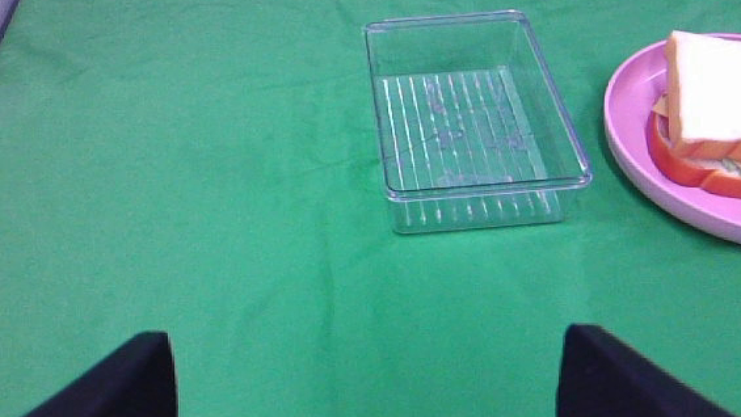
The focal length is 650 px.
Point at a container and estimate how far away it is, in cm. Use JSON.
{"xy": [481, 150], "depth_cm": 49.8}
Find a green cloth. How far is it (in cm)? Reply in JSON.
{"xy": [164, 167], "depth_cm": 49.6}
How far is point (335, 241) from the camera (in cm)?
44.6
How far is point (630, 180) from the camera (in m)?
0.463
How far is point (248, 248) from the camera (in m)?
0.443
